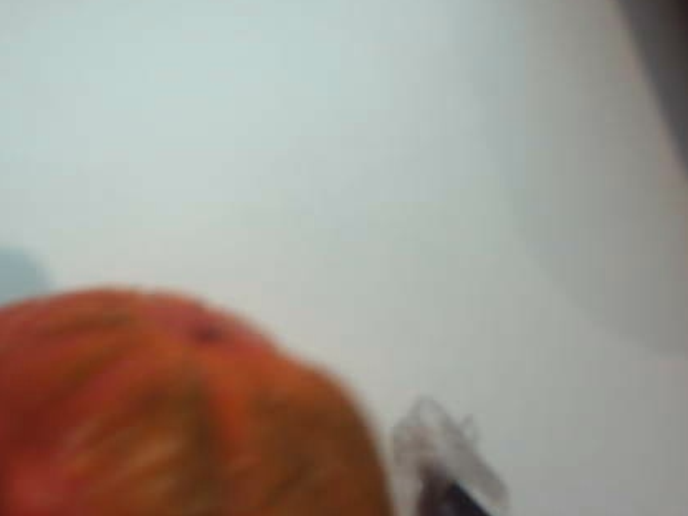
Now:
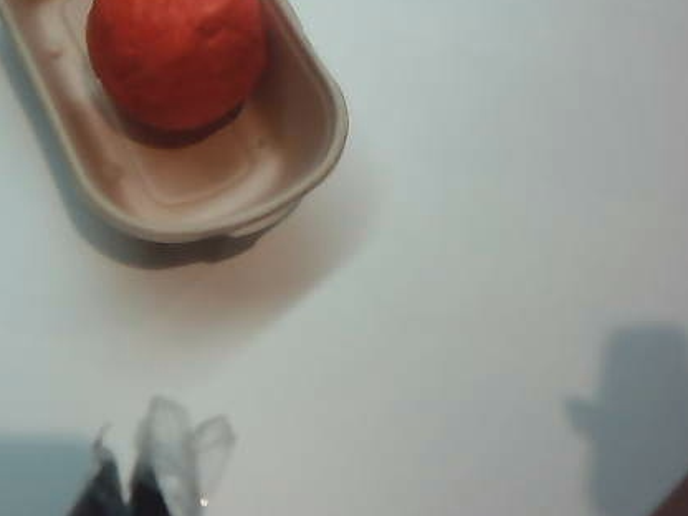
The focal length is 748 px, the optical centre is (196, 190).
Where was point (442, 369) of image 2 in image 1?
out of view
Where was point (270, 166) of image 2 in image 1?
out of view
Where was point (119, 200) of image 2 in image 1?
out of view
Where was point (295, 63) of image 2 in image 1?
out of view
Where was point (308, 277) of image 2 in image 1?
out of view
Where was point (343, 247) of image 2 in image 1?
out of view
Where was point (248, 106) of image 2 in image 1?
out of view
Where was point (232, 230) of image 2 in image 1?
out of view
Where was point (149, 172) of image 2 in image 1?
out of view
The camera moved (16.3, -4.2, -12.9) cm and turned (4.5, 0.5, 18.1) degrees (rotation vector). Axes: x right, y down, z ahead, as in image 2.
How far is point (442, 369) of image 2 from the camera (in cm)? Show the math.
In image 1: out of view, so can't triangulate
Depth ≈ 30.8 cm
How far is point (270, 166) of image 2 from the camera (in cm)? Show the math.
In image 1: out of view, so can't triangulate
Depth ≈ 33.4 cm
